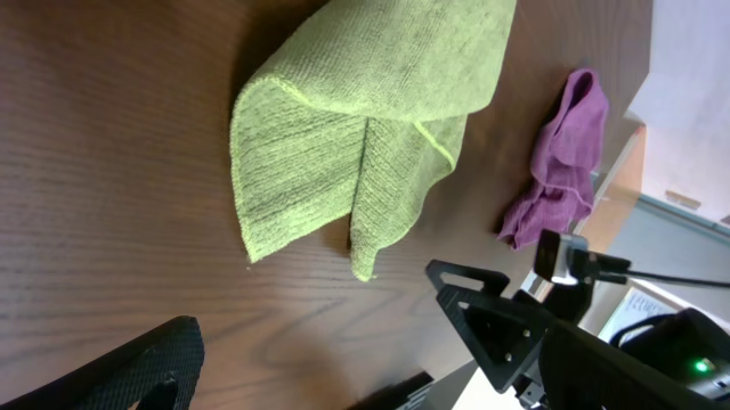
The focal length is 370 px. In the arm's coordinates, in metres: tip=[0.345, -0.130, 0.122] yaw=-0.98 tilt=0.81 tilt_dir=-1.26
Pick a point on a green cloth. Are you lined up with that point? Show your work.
Green cloth: pixel (356, 103)
Going straight down, the gripper lands at: (159, 150)
Gap right in the picture ≈ 0.084 m
Gap up in the picture ≈ 0.011 m
Picture right, in the arm's axes = (cos(yaw), sin(yaw)) = (cos(-0.98), sin(-0.98)) = (0.557, -0.830)
Picture up, in the arm's axes = (-sin(yaw), cos(yaw)) = (0.830, 0.557)
Move = gap right × picture right + gap up × picture up = 0.084 × (0.557, -0.830) + 0.011 × (0.830, 0.557) = (0.056, -0.064) m
Goal = tip + move = (0.345, -0.130) + (0.056, -0.064) = (0.401, -0.194) m
Length of the move = √(0.056² + (-0.064)²) = 0.085 m
Lined up (within 0.02 m)? 0.085 ≥ 0.02, so no
